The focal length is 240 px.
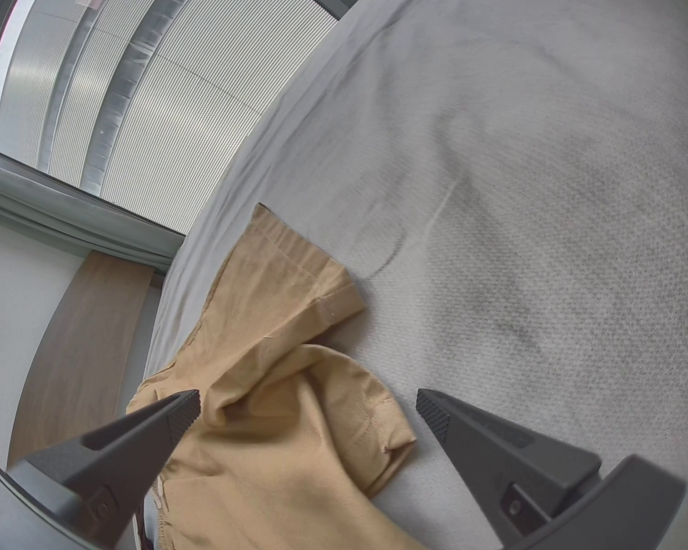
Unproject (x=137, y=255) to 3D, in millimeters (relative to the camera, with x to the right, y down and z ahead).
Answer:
(-1078, -109, 945)

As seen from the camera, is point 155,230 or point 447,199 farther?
point 155,230

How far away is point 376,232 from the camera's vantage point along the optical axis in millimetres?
142

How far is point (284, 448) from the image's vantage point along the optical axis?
120mm

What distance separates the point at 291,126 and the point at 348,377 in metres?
0.422

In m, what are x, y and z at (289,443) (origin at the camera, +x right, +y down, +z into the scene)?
(-0.030, 0.102, 0.120)

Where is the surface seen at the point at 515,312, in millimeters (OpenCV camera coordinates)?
(65, 14, 80)

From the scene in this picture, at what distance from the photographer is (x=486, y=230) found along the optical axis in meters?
0.098

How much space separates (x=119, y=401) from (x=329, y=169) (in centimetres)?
107.6

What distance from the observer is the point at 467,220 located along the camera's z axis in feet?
0.343

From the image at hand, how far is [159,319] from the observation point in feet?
2.378

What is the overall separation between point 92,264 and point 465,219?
151.1 cm

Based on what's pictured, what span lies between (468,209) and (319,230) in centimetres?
11.2

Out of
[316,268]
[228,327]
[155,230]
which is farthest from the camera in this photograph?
[155,230]

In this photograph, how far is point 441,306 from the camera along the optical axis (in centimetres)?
10.1

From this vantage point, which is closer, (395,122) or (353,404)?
(353,404)

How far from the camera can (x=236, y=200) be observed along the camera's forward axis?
0.438m

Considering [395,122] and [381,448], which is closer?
[381,448]

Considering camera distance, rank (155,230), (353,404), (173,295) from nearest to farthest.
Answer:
(353,404) → (173,295) → (155,230)

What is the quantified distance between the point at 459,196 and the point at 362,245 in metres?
0.062

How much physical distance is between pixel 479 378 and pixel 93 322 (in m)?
1.290

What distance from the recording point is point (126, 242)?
87.4 cm

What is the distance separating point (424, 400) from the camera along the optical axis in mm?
85
